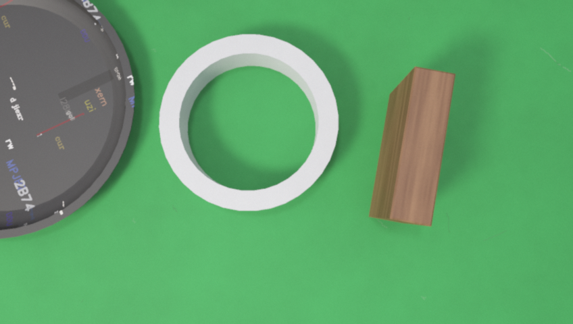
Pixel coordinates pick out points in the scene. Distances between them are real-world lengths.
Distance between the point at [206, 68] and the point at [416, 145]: 12.1 cm
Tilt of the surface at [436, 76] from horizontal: 0 degrees
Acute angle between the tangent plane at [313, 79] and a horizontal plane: 0 degrees
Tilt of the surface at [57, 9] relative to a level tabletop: 28 degrees
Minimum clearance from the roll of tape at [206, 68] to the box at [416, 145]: 2.8 cm
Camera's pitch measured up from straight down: 6 degrees
